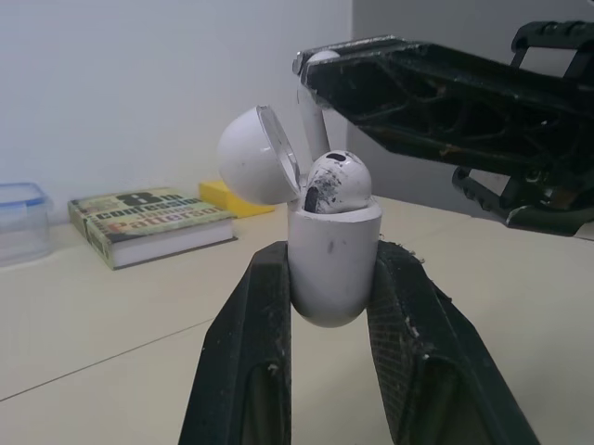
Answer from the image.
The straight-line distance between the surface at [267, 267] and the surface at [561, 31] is 10 centimetres.
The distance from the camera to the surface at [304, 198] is 7 centimetres.
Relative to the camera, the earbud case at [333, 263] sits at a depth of 7 centimetres.
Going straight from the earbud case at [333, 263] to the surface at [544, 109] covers 6 centimetres.
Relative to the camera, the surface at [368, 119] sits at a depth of 8 centimetres.
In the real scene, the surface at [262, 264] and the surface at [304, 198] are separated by 2 centimetres, point to point.
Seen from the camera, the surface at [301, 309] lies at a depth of 8 centimetres.
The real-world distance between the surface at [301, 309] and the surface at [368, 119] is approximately 5 centimetres.
